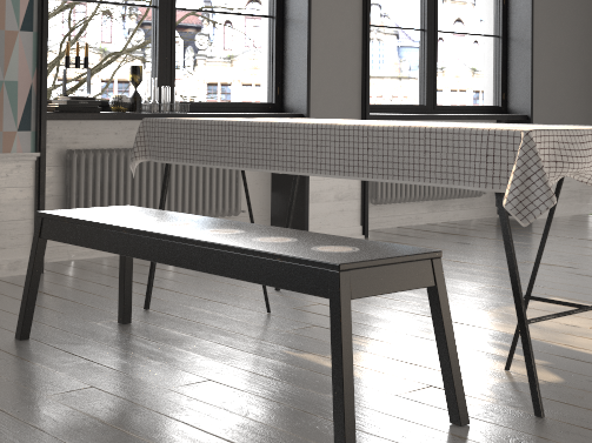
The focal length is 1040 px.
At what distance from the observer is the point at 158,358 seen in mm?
3533

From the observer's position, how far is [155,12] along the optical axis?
5797mm

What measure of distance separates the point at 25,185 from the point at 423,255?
9.48 ft

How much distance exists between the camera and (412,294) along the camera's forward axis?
477 cm

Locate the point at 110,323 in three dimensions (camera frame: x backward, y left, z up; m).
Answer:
(-4.07, 0.71, -0.39)

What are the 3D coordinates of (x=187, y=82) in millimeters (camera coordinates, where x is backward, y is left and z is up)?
(-43469, 4562, 5822)

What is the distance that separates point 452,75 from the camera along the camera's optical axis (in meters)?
55.0

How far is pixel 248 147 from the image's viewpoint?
3.71 m

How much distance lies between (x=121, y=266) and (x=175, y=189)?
205 cm

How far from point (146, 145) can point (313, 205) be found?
2.37 meters

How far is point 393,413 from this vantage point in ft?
9.72

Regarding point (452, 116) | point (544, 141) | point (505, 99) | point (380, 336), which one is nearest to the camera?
point (544, 141)

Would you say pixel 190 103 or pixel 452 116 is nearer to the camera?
pixel 190 103

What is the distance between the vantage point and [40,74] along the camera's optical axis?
201 inches

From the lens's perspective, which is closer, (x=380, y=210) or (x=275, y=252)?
(x=275, y=252)

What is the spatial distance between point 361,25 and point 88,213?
3.38m

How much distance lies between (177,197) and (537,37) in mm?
3396

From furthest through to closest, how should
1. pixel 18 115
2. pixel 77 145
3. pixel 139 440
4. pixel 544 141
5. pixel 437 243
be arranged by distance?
pixel 437 243
pixel 77 145
pixel 18 115
pixel 544 141
pixel 139 440

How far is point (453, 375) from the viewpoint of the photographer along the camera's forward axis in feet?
9.31

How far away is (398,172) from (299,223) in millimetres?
3243

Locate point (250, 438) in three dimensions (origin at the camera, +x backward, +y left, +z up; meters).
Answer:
(-2.72, 0.12, -0.54)

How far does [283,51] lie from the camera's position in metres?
6.42

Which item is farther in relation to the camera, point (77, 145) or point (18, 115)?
point (77, 145)
